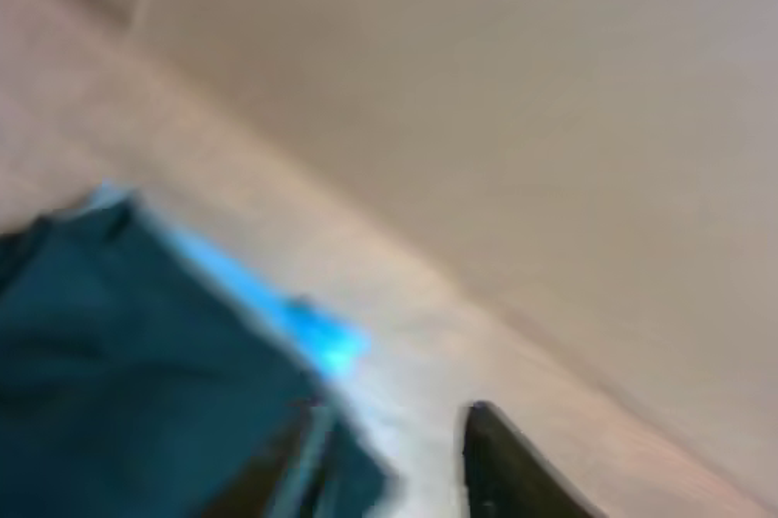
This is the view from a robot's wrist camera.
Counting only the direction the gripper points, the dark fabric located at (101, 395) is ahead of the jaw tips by 0.117 m.
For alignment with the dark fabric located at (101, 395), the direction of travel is left.
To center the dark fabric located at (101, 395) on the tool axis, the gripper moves 0.148 m to the left and 0.105 m down.
